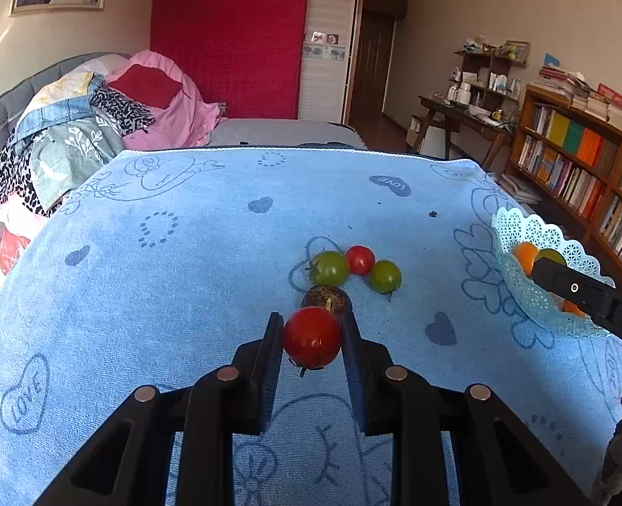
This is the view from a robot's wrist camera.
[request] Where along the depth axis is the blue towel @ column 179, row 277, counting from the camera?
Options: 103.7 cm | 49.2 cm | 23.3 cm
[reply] 23.3 cm
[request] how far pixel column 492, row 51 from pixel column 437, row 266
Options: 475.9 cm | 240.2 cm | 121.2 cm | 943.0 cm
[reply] 240.2 cm
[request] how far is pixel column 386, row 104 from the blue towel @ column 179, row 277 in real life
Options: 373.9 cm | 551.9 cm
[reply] 551.9 cm
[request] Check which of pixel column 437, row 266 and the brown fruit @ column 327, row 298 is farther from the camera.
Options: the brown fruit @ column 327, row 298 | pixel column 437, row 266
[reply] pixel column 437, row 266
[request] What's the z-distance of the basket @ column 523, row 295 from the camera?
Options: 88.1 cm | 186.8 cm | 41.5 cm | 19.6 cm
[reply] 19.6 cm
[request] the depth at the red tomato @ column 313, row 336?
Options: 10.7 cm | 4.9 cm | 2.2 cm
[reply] 10.7 cm
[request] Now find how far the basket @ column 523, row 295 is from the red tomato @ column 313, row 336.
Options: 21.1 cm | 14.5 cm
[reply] 21.1 cm
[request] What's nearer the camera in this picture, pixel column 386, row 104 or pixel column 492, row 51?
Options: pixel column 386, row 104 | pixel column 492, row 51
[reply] pixel column 492, row 51
